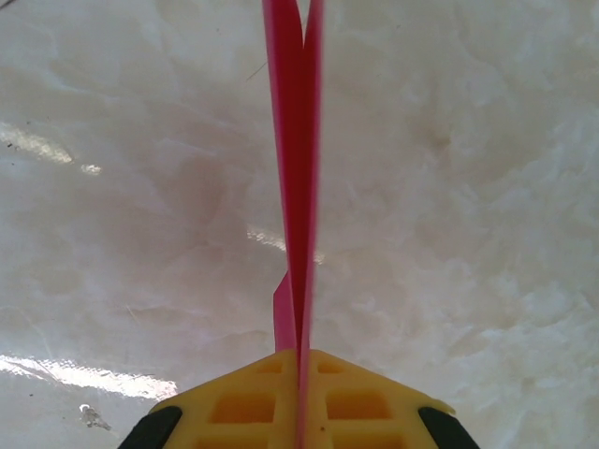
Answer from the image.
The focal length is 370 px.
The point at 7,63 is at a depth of 5in.
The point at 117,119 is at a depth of 5in.
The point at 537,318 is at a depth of 9in.
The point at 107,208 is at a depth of 5in.
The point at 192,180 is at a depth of 6in.
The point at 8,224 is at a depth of 5in.
